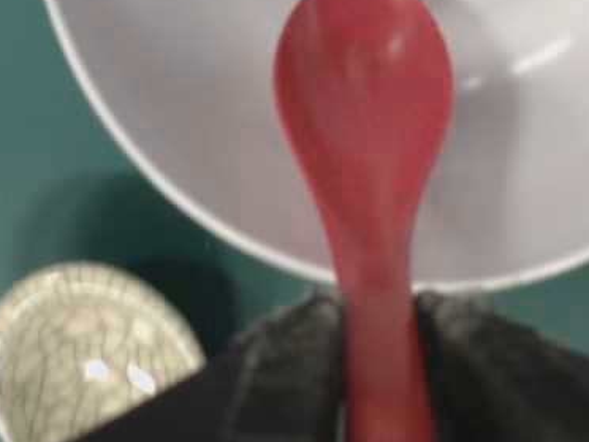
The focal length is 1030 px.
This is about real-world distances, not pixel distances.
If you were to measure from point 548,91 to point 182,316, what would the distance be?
0.12 metres

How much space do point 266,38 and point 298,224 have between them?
5.1 centimetres

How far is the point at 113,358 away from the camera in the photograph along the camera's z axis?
29.5 centimetres

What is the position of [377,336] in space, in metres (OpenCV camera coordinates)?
(0.013, 0.018, 0.155)

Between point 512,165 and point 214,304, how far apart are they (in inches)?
3.91

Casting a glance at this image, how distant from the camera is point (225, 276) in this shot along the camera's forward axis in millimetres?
288

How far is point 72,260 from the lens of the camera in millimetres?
294

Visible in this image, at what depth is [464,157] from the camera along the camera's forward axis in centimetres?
23.8

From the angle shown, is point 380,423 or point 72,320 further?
point 72,320

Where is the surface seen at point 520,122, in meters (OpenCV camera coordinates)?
(0.052, -0.023, 0.239)

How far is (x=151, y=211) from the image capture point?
0.29m

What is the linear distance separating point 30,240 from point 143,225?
0.03m

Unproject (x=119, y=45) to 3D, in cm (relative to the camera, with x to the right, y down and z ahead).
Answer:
(-3.6, -3.6, 21.6)

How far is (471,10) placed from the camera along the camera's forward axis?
25.0 cm

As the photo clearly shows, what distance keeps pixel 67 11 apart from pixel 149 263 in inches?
3.94

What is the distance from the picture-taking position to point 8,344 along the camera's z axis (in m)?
0.27

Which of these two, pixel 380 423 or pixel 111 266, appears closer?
pixel 380 423

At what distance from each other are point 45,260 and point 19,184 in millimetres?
23

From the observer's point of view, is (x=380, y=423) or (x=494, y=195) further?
(x=494, y=195)

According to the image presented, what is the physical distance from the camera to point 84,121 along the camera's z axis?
0.28m

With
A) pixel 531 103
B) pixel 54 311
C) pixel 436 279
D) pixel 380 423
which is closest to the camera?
pixel 380 423

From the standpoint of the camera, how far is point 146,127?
0.21 m

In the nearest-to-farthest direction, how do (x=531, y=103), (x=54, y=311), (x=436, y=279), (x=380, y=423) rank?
(x=380, y=423)
(x=436, y=279)
(x=531, y=103)
(x=54, y=311)
